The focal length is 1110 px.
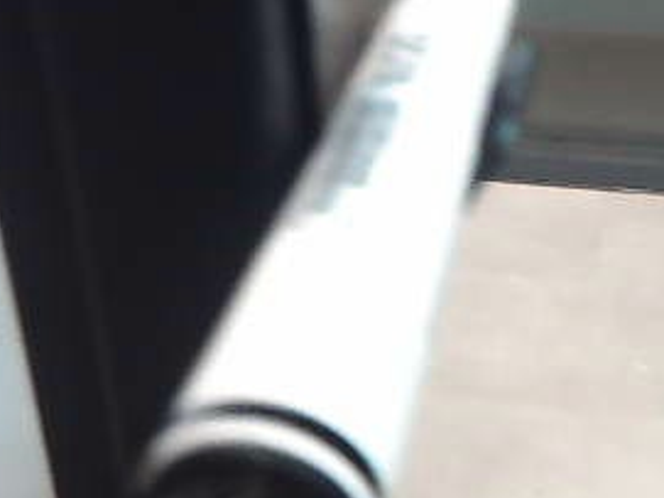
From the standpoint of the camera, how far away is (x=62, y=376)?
133mm

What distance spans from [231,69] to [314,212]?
1.7cm

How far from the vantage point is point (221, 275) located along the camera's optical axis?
108 millimetres

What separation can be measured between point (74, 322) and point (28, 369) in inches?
0.53

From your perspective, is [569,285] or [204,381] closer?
[204,381]

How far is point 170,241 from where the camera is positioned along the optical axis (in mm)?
108

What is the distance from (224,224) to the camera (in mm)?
105

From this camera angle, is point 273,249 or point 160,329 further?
point 160,329

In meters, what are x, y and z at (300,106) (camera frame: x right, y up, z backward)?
(-0.003, 0.013, -0.103)

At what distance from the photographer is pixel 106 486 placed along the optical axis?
0.138 m

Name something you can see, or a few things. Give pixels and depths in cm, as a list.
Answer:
- pen (346, 234): 8.5 cm
- dark shelf (113, 170): 10.5 cm

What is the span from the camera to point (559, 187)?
184.6 cm

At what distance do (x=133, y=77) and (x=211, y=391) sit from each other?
0.124 feet

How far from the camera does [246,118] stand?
99mm

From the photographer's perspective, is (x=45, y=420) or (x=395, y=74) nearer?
(x=395, y=74)

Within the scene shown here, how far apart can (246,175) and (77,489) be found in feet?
0.196

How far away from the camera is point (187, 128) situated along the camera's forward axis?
3.97 inches

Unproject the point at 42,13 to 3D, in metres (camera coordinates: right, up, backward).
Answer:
(-0.025, 0.020, -0.100)
